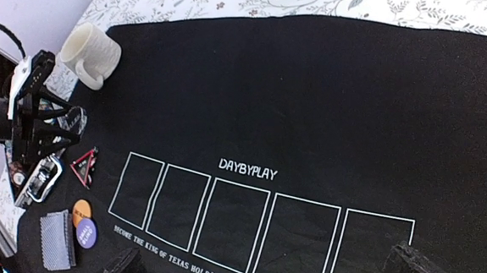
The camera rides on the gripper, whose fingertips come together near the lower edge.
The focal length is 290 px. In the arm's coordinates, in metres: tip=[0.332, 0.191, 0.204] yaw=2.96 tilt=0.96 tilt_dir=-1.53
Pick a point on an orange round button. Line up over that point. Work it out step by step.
Orange round button: at (80, 210)
Where the gripper would land: (327, 257)
Error right in the picture ≈ -0.365 m
Error up in the picture ≈ 0.055 m
Picture right, in the arm's axes = (cos(yaw), sin(yaw)) = (cos(2.96), sin(2.96)) = (-0.984, 0.181)
Picture up, in the arm's axes = (-sin(yaw), cos(yaw)) = (-0.181, -0.984)
Move = error right × picture right + error up × picture up = -0.365 × (-0.984, 0.181) + 0.055 × (-0.181, -0.984) = (0.349, -0.120) m
New position = tip + move = (0.332, 0.191) + (0.349, -0.120) = (0.681, 0.071) m
Length of the move = √(0.349² + (-0.120)²) = 0.369 m
Lined up already (within 0.02 m)? 0.369 ≥ 0.02, so no
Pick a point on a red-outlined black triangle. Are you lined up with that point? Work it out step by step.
Red-outlined black triangle: at (83, 167)
Where the gripper would land: (327, 257)
Error right in the picture ≈ -0.366 m
Error up in the picture ≈ 0.124 m
Picture right, in the arm's axes = (cos(yaw), sin(yaw)) = (cos(2.96), sin(2.96)) = (-0.984, 0.181)
Picture up, in the arm's axes = (-sin(yaw), cos(yaw)) = (-0.181, -0.984)
Move = error right × picture right + error up × picture up = -0.366 × (-0.984, 0.181) + 0.124 × (-0.181, -0.984) = (0.338, -0.188) m
New position = tip + move = (0.332, 0.191) + (0.338, -0.188) = (0.670, 0.003) m
Length of the move = √(0.338² + (-0.188)²) = 0.387 m
Lined up (within 0.02 m)? 0.387 ≥ 0.02, so no
